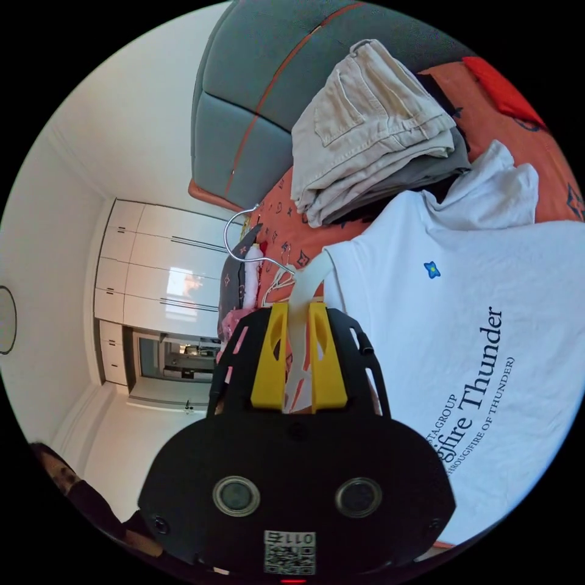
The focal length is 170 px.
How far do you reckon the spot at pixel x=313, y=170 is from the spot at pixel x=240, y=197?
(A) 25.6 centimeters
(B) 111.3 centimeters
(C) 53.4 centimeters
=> B
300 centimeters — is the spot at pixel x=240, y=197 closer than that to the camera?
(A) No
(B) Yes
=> B
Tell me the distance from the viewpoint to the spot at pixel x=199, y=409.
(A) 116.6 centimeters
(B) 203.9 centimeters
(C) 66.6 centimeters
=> B
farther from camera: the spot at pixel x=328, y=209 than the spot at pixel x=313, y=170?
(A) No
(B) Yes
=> B
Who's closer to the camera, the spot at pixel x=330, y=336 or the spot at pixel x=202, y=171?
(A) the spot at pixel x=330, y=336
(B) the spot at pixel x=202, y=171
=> A
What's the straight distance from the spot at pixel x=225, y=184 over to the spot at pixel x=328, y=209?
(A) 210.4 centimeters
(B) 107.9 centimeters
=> B
